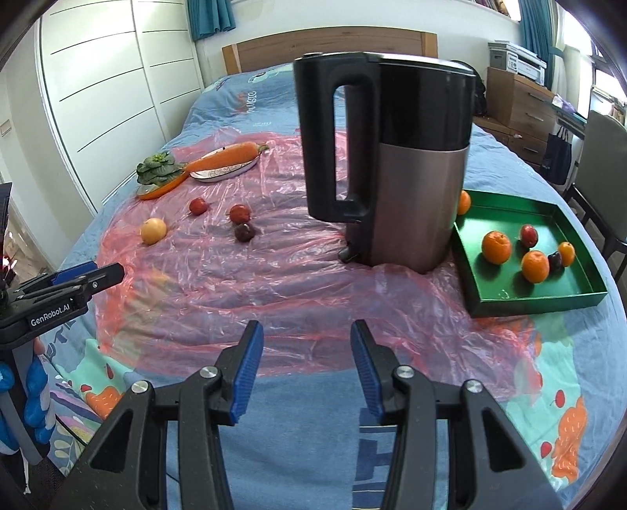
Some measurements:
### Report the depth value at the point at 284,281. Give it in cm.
about 27.7 cm

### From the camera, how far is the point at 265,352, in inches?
about 8.9 in

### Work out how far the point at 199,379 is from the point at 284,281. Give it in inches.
about 8.2 in

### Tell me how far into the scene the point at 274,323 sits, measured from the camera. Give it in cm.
about 24.3 cm

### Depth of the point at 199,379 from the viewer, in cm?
about 7.1 cm

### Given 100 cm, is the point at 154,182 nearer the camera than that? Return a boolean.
true

